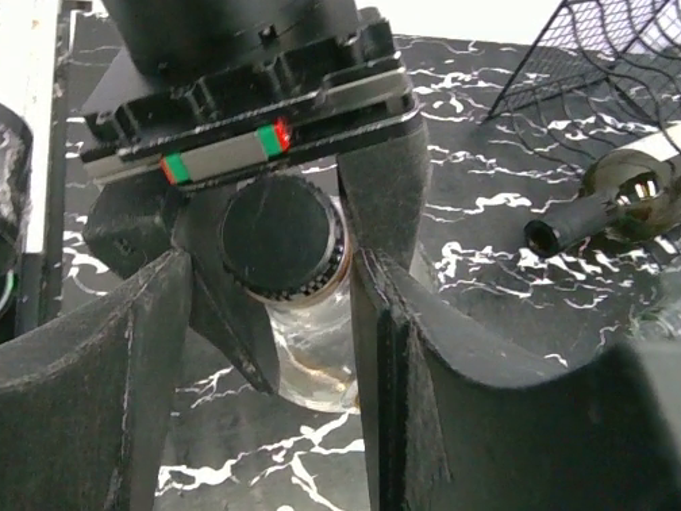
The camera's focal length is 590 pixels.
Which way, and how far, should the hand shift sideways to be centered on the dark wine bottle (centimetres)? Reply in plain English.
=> In the left-right direction, the dark wine bottle is displaced from the claw by 27 centimeters right.
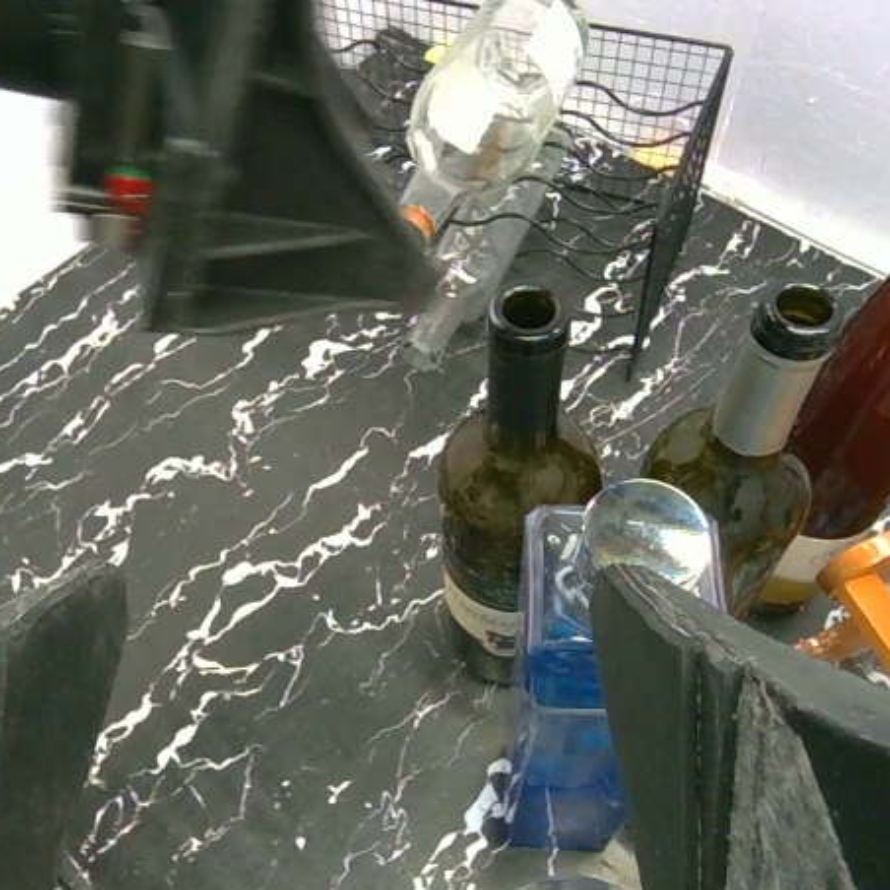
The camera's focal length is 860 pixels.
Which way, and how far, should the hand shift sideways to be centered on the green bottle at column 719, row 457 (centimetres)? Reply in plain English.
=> In the left-right direction, the green bottle at column 719, row 457 is displaced from the claw by 14 centimeters right.
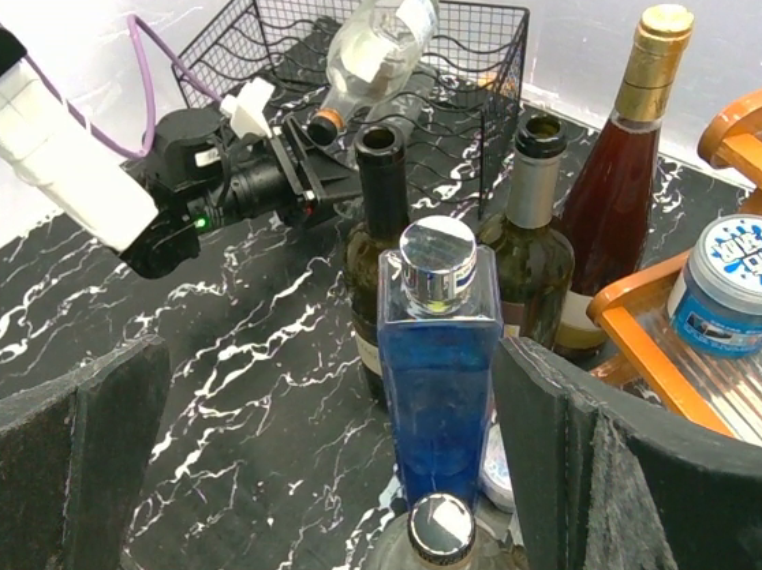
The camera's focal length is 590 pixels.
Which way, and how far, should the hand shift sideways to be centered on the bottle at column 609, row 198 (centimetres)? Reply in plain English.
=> In the left-right direction, the bottle at column 609, row 198 is displaced from the claw by 19 centimeters right.
